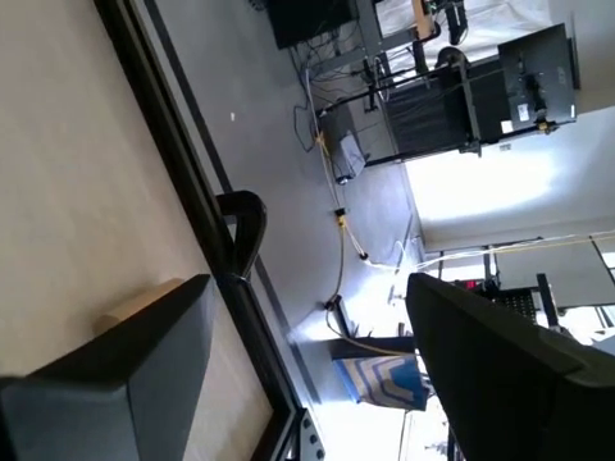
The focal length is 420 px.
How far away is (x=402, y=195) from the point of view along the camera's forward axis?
16.154 ft

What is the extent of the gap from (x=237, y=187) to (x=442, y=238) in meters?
3.624

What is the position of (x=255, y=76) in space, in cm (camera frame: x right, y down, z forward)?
(-29.4, -86.5, 231.5)

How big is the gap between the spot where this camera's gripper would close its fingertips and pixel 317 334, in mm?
2503

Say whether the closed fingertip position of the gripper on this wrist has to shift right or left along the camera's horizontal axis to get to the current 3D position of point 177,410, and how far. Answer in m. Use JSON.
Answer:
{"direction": "left", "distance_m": 0.025}

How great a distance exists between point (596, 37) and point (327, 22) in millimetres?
2558

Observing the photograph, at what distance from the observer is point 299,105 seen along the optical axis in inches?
110.37

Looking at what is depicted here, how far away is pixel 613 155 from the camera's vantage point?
13.574 ft

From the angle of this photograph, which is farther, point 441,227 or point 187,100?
point 441,227

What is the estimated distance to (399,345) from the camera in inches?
103.82

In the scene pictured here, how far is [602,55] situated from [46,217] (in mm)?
4611

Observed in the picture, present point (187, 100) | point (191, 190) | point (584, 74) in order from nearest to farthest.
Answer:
1. point (191, 190)
2. point (187, 100)
3. point (584, 74)

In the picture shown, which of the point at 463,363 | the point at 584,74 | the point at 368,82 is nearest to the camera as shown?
the point at 463,363

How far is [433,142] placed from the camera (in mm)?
3250

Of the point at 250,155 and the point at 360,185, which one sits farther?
the point at 360,185

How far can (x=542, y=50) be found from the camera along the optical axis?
273.0 cm

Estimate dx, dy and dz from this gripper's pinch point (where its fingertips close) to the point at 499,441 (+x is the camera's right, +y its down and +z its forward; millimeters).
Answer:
(33, 18, -35)

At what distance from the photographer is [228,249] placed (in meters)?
0.338

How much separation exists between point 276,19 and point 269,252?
1476mm

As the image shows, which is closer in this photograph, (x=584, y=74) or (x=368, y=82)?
(x=368, y=82)

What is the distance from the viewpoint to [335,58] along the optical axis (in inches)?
117.02

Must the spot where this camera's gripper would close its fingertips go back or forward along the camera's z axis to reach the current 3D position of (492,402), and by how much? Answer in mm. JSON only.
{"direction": "back", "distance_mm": 34}

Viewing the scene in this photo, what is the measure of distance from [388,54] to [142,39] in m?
3.281

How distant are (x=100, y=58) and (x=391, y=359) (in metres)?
2.571

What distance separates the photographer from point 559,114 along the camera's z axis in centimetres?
287.0

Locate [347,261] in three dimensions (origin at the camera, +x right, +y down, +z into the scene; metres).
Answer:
(0.295, 0.235, 3.182)

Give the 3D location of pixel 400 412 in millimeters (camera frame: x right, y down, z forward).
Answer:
(697, 1386, 3232)
